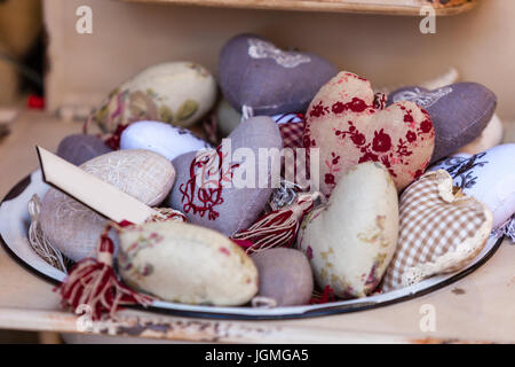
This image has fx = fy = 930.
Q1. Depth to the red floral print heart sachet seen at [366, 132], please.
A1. 66.5cm

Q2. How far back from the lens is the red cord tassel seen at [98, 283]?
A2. 58.6cm

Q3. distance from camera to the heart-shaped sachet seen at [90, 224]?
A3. 65.1cm

